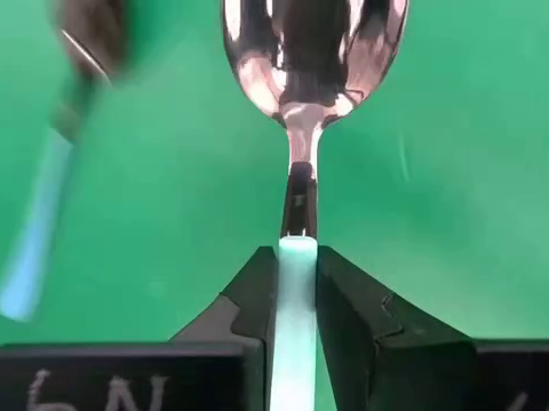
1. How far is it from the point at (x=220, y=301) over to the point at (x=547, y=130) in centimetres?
15.7 cm.
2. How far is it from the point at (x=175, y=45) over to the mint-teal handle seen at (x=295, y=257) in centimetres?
12.7 cm.
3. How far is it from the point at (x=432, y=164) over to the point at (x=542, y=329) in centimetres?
8.9 cm.
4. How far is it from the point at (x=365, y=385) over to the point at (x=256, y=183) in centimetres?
11.9 cm.
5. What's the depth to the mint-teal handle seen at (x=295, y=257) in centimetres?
9.7 cm.
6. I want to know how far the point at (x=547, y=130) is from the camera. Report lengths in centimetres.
15.5 cm.
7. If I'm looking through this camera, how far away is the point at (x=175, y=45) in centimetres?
17.2 cm.
